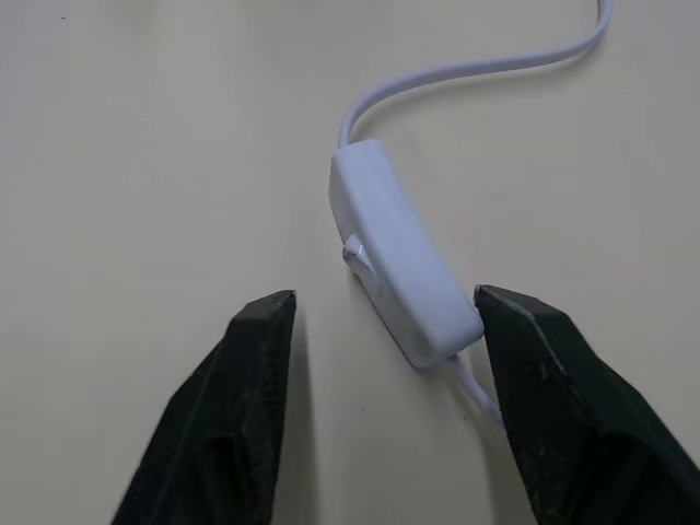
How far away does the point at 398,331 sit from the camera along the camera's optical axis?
103 mm

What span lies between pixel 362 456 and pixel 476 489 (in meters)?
0.03

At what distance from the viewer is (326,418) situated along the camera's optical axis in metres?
0.10

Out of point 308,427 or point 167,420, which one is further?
point 308,427

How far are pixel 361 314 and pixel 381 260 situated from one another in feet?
0.08

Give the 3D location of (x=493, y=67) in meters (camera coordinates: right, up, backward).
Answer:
(0.054, 0.070, -0.154)

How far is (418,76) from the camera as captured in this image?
0.479 feet

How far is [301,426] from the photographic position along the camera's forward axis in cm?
10.2

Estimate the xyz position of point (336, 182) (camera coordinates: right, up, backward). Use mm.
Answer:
(-2, 20, -110)

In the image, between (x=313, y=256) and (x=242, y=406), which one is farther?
(x=313, y=256)

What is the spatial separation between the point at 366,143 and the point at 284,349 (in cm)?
5.4

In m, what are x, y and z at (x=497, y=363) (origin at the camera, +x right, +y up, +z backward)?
(0.032, -0.021, -0.089)

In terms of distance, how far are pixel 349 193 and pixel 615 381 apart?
0.214 feet

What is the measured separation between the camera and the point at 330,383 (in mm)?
106

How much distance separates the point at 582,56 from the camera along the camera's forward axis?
0.542ft

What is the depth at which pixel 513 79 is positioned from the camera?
6.08 inches

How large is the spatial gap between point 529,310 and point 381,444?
49 millimetres

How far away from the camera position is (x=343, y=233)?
0.12m

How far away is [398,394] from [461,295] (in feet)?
0.10

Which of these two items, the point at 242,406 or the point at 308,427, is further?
the point at 308,427

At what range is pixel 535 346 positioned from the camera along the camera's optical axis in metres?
0.07
